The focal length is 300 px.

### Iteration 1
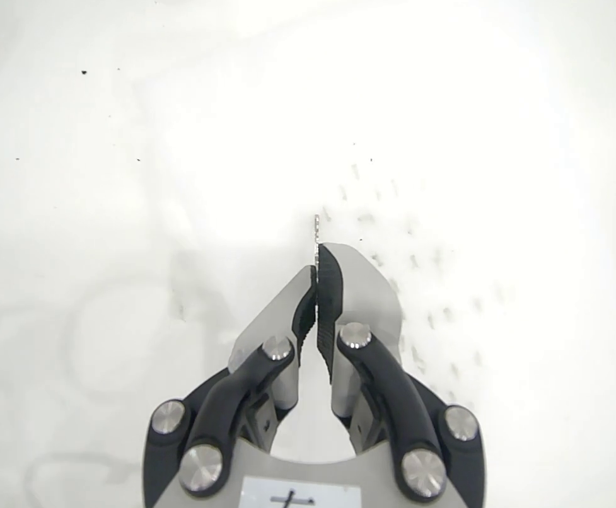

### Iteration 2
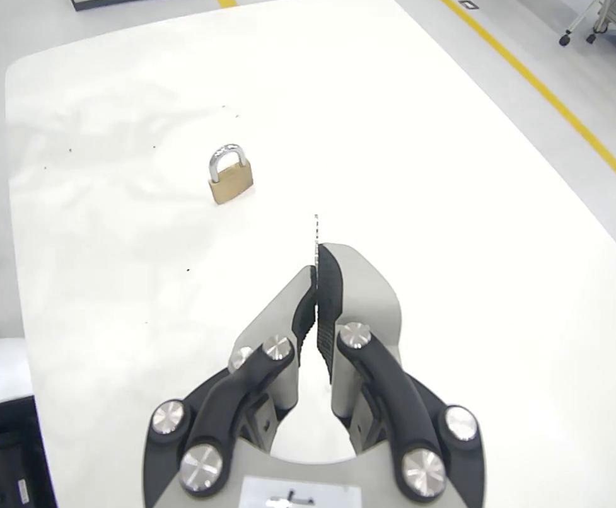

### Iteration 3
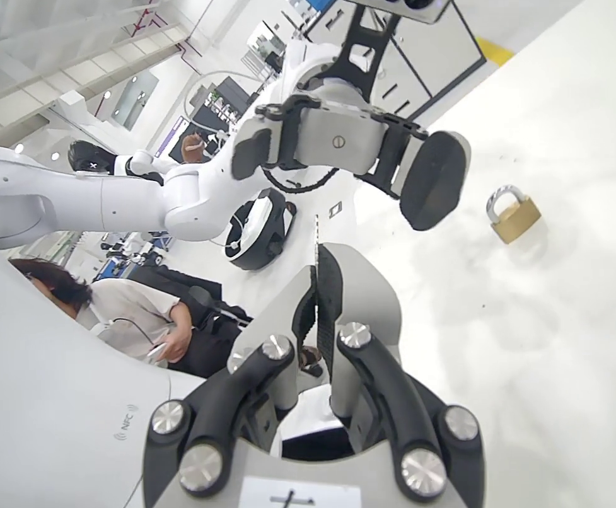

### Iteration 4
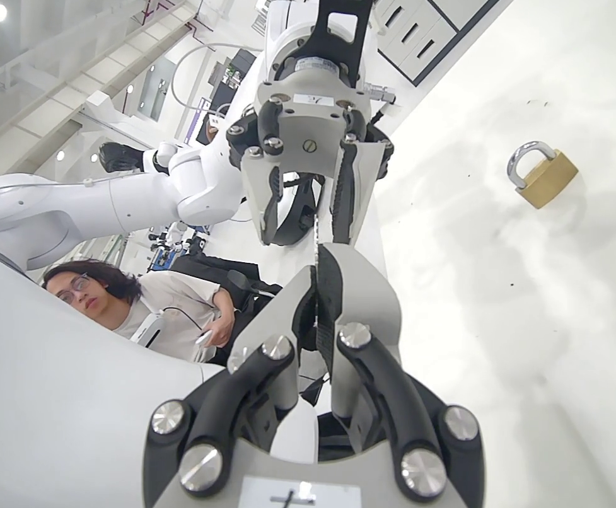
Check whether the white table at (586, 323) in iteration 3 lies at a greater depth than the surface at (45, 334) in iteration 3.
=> No
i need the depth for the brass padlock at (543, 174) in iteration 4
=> 25.0 centimetres
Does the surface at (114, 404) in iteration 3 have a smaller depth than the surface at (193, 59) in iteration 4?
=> Yes
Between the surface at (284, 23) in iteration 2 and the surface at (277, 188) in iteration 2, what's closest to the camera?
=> The surface at (277, 188) in iteration 2
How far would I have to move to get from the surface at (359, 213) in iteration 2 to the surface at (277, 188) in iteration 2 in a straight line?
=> 8.9 centimetres
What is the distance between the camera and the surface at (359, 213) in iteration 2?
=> 31.2 centimetres
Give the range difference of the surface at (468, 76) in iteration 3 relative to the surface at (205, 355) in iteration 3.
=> 92.6 centimetres
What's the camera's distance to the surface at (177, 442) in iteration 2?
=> 6.3 centimetres
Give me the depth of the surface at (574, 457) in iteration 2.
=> 22.8 centimetres
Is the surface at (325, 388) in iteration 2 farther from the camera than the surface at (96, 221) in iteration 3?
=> No
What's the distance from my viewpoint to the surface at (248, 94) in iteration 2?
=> 37.6 centimetres
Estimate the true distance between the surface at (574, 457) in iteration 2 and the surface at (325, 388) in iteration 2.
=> 21.3 centimetres
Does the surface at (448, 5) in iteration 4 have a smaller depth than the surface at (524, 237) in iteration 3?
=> No
